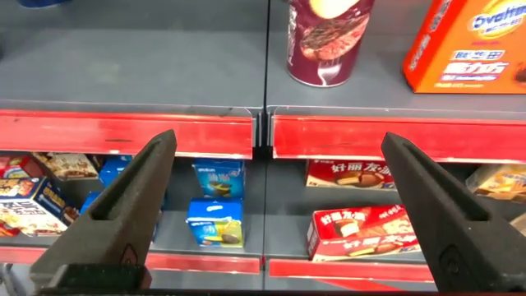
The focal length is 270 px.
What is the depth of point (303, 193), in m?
0.64
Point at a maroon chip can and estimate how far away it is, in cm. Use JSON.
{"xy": [327, 21], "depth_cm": 21.3}
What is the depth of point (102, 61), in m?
0.29
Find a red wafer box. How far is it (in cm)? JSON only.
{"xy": [355, 233], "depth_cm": 47.4}
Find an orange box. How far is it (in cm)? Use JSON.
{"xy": [466, 54], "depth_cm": 21.8}
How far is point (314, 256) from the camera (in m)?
0.52
